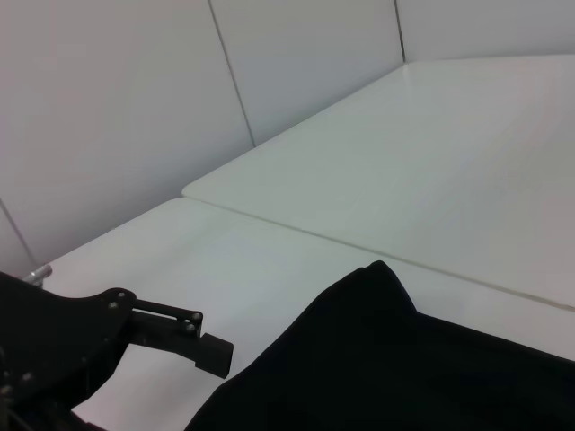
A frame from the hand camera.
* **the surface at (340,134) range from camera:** 34.4 inches.
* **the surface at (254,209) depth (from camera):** 28.0 inches.
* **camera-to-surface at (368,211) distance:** 24.2 inches.
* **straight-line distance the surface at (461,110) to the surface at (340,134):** 7.3 inches.
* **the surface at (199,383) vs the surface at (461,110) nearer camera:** The surface at (199,383).
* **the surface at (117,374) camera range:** 19.0 inches.
